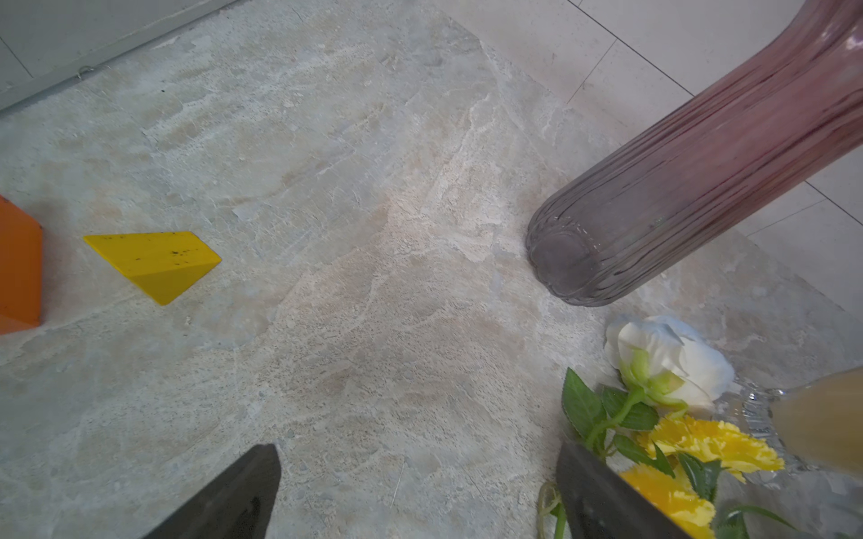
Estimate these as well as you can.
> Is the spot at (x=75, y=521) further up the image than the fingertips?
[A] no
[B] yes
A
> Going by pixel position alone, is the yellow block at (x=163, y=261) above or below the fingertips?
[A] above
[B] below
A
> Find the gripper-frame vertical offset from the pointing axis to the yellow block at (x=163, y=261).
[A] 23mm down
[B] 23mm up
B
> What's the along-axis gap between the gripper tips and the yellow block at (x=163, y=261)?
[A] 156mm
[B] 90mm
B
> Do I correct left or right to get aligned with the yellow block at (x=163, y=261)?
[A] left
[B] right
A
